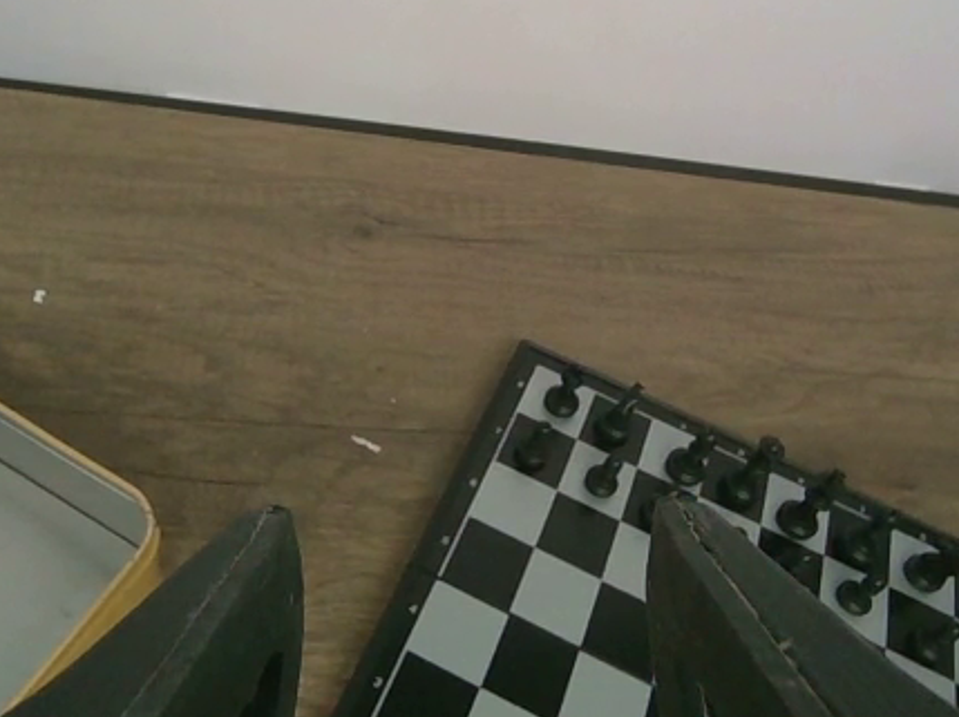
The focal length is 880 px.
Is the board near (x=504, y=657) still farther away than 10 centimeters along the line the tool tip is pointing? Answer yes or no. yes
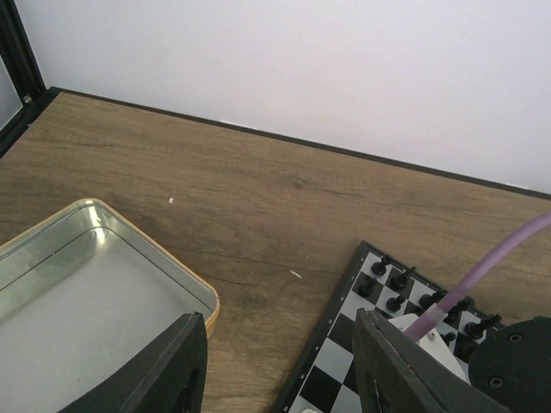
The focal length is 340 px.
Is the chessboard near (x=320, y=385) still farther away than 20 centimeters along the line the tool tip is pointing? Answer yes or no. no
